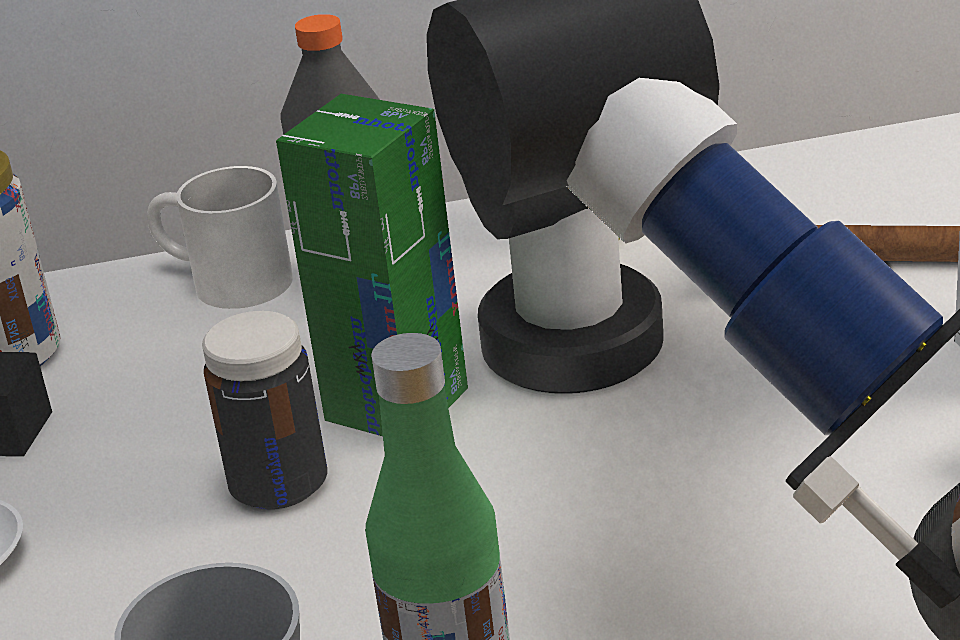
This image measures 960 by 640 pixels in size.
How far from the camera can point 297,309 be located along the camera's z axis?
49.57 inches

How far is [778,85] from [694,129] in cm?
90.5

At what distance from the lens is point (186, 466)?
110.8 cm

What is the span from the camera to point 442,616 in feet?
2.63

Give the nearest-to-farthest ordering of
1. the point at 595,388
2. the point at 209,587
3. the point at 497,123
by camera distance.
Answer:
the point at 497,123 → the point at 209,587 → the point at 595,388

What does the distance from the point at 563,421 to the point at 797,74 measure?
63.5 cm

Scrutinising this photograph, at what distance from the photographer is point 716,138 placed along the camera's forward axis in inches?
30.04

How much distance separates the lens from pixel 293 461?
1041 millimetres

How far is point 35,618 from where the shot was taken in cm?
99.7

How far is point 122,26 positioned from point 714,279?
86.1 cm

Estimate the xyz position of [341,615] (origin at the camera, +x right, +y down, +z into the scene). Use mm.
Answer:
(-76, 162, 973)

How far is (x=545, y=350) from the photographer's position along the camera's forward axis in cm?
112.0

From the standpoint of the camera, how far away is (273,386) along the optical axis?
3.321 ft

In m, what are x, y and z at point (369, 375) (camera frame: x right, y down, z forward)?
(-0.068, 0.034, 1.092)

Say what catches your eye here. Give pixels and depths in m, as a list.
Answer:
- jar (264, 409): 1.017 m
- box (370, 245): 1.035 m

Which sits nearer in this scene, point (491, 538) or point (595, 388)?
point (491, 538)

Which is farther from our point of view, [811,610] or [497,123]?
[811,610]

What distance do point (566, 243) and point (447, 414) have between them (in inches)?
13.55
